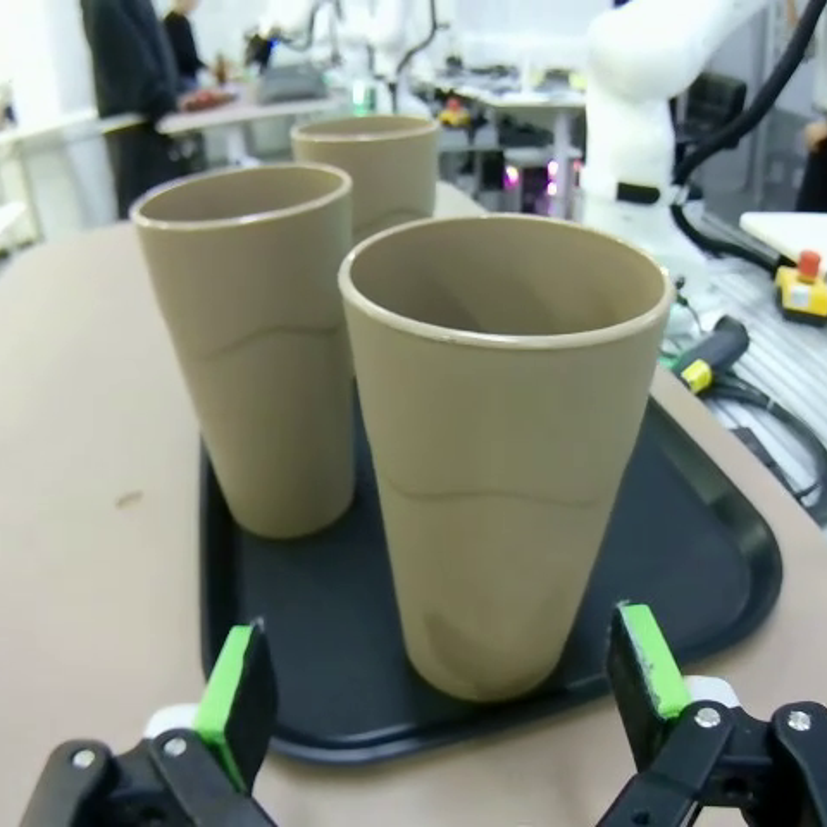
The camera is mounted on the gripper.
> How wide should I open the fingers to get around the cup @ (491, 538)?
2.8 in
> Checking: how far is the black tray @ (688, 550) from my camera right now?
10.9 in
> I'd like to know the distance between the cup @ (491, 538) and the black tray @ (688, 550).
6.6 in
